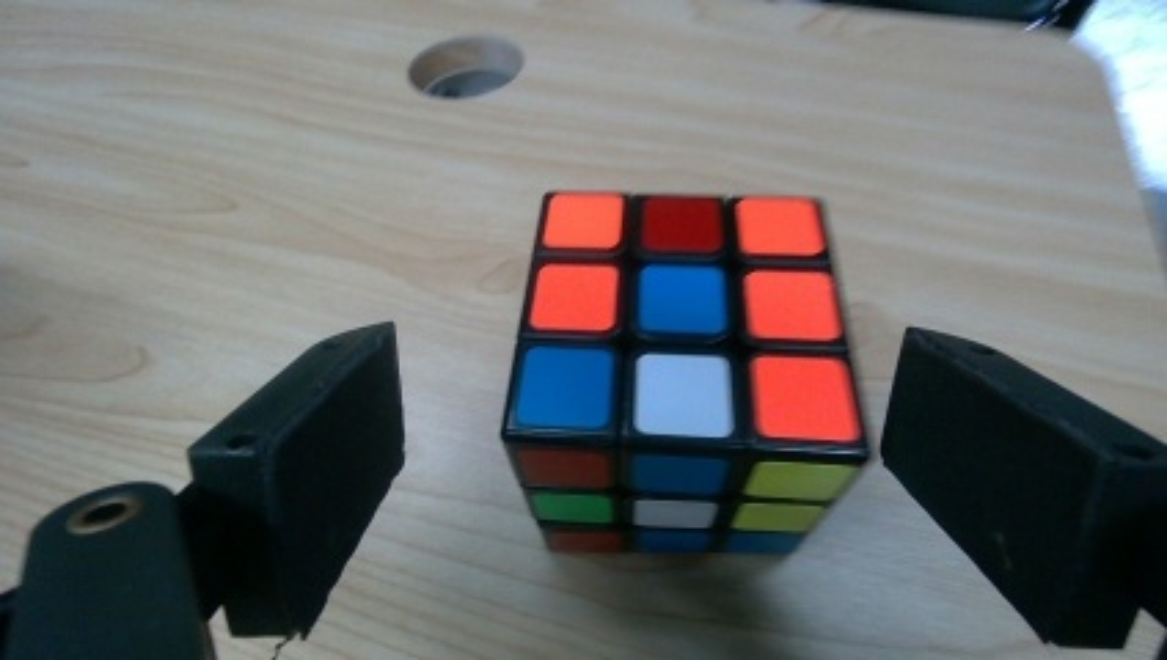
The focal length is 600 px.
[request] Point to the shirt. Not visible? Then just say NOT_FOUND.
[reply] NOT_FOUND
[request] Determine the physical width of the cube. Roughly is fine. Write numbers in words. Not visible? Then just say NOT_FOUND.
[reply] five centimetres
